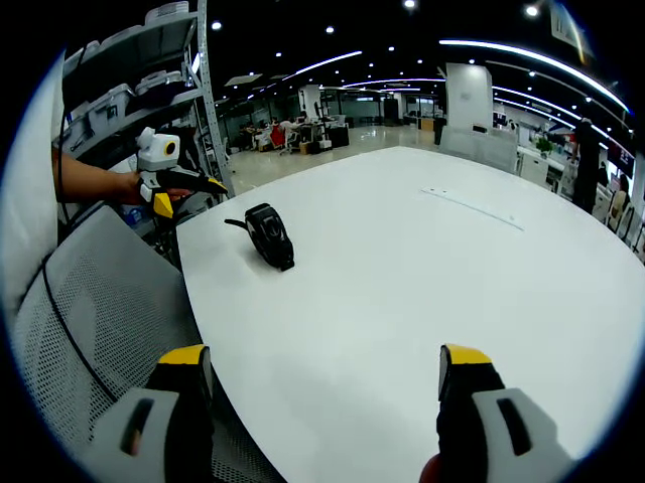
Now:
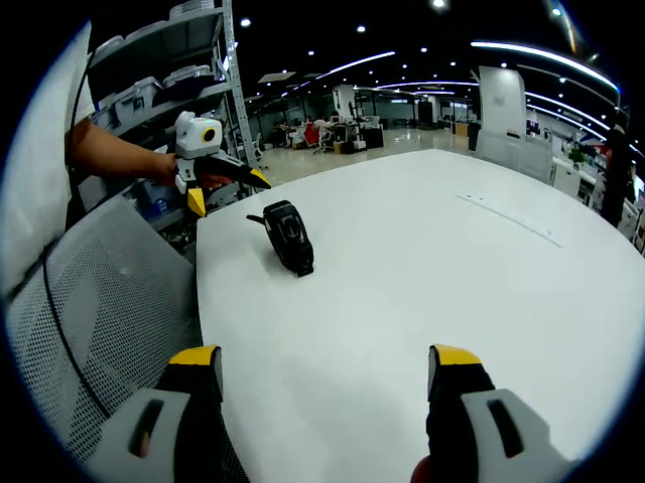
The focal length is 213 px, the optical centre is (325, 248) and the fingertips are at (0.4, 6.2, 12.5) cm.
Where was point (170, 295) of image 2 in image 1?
[160, 300]
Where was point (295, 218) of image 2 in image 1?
[276, 219]
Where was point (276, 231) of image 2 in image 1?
[259, 232]
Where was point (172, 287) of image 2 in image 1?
[161, 292]
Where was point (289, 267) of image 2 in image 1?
[272, 263]
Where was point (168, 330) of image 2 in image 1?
[163, 335]
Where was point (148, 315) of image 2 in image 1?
[145, 319]
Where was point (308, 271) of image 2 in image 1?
[290, 266]
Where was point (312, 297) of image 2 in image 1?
[294, 294]
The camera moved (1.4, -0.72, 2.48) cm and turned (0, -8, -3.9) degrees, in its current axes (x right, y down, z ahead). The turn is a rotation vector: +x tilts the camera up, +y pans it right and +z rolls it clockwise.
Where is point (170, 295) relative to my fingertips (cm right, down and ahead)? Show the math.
Same point in image 1: (160, 300)
Lens distortion: too large to triangulate
Depth: about 23.7 cm
Right of the camera: about -21.8 cm
Down from the camera: about 6.6 cm
Offset = (right, down, depth) - fingertips = (-21.8, 6.6, 23.7) - (0.4, 6.2, 12.5) = (-22.2, 0.4, 11.2) cm
Would the fingertips close on that exact spot? no
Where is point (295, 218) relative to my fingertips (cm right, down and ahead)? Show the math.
Same point in image 1: (276, 219)
Lens distortion: too large to triangulate
Depth: about 28.3 cm
Right of the camera = (x - centre x) * depth / focal length = (295 - 325) * 28.3 / 213 = -4.0 cm
Down from the camera = (y - centre y) * depth / focal length = (218 - 248) * 28.3 / 213 = -4.0 cm
Offset = (right, down, depth) - fingertips = (-4.0, -4.0, 28.3) - (0.4, 6.2, 12.5) = (-4.4, -10.2, 15.8) cm
Would the fingertips close on that exact spot? no
